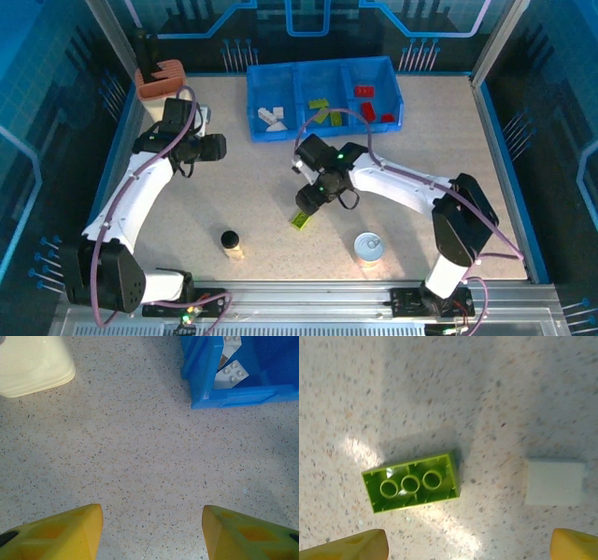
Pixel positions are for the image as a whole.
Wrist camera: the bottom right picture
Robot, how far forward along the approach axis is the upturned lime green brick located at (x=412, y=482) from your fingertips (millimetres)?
68 millimetres

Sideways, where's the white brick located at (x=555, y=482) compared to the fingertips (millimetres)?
right: 60 millimetres

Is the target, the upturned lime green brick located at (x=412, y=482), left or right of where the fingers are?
left

